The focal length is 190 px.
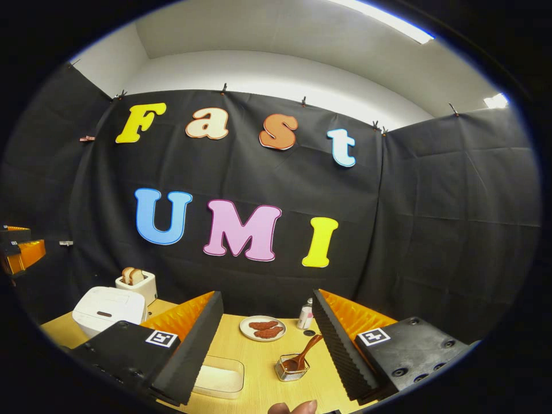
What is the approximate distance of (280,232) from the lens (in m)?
0.895

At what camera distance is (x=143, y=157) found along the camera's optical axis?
29.45 inches

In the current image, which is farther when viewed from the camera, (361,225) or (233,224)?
(361,225)

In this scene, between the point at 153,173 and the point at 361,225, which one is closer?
the point at 153,173

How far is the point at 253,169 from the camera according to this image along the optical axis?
2.916 feet

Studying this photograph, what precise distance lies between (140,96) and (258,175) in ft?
3.191

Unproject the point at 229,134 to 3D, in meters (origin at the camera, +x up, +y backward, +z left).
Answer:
(0.436, -0.878, 0.238)

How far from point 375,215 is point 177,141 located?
4.006ft

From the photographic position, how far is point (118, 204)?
69.1 cm

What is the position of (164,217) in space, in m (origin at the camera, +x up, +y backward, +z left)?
(-0.058, -0.793, 0.555)

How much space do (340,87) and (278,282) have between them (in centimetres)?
171.2

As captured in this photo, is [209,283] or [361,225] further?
[361,225]

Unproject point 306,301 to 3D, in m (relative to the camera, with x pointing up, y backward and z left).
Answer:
(-0.588, -0.888, -0.174)

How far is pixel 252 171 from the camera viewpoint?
2.912 feet

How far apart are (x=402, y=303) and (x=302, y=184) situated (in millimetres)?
894

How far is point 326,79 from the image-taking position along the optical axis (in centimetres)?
116.6

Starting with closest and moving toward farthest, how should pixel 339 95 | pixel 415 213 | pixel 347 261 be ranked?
pixel 415 213 < pixel 347 261 < pixel 339 95

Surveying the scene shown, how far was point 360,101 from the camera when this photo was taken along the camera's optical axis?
117.8 centimetres

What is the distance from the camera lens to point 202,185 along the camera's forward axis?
2.771 feet

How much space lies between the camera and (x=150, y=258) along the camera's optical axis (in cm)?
76.2

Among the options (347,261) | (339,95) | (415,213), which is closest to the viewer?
(415,213)

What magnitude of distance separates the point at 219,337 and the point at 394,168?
1.329m

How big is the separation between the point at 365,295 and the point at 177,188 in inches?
48.30
